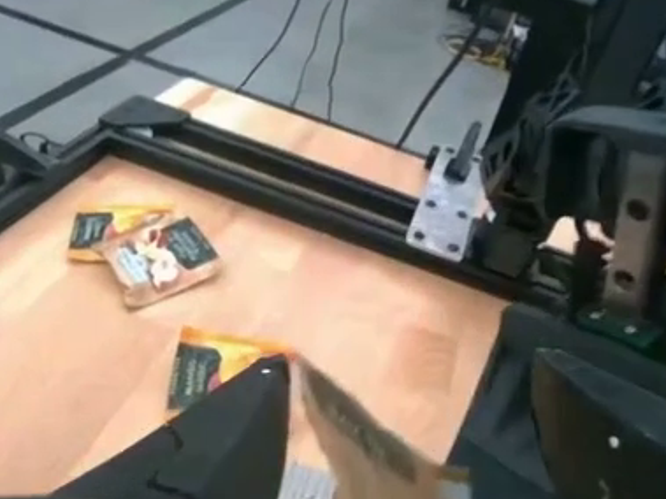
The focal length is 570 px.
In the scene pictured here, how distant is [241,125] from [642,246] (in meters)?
0.508

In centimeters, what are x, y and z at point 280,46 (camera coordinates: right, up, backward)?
(-26.7, 103.3, -293.9)

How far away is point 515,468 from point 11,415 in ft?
0.960

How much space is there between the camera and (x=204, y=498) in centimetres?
6.2

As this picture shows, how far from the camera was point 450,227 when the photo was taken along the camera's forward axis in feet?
1.643

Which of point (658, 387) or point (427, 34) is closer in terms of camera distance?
point (658, 387)

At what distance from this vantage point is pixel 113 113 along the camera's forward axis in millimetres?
541

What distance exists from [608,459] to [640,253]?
0.281 ft

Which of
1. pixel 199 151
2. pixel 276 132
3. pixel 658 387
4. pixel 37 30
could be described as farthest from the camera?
pixel 37 30

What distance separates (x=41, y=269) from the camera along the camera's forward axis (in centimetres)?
40.8

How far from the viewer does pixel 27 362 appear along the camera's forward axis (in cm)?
35.0

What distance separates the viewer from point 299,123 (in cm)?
63.1

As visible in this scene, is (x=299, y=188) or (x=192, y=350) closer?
(x=192, y=350)

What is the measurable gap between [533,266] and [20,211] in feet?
1.363

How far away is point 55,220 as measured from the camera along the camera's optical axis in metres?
0.449

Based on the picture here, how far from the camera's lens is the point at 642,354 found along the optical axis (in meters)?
0.149

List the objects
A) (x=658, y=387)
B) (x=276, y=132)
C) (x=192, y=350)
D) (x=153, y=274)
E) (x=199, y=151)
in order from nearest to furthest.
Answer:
(x=658, y=387) → (x=192, y=350) → (x=153, y=274) → (x=199, y=151) → (x=276, y=132)

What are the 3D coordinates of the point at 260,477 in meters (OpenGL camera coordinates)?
(-0.011, -0.033, -0.083)

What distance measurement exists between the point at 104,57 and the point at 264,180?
238.2cm

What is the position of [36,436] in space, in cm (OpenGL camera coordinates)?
(-16.5, -10.4, -31.6)

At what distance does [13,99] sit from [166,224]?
82.51 inches

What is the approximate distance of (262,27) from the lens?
10.276 ft

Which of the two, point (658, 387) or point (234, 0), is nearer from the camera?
point (658, 387)
